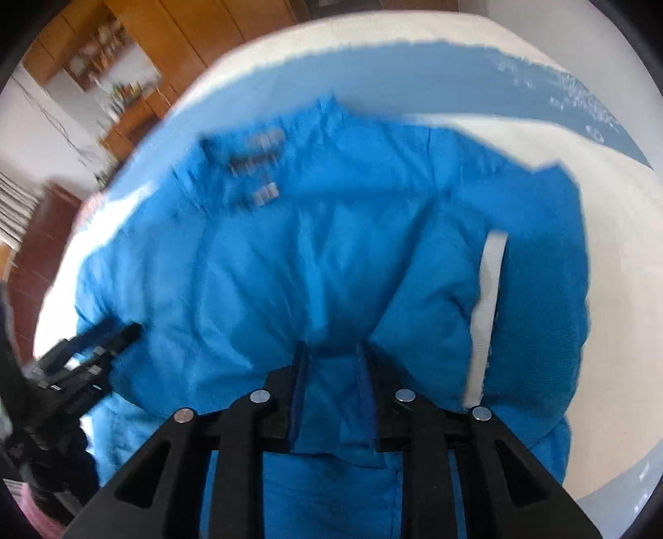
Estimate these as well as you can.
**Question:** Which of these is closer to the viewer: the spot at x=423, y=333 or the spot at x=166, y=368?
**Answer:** the spot at x=423, y=333

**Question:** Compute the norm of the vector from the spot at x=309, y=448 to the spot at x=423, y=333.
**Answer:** approximately 3.2 in

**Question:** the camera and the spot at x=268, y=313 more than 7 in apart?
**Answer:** no

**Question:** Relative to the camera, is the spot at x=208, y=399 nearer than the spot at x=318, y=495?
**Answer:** no

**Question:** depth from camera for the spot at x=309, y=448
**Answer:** approximately 4.3 in

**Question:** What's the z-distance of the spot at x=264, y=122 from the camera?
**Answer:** approximately 9.6 in

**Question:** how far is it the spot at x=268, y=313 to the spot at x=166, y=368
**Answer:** approximately 3.4 in

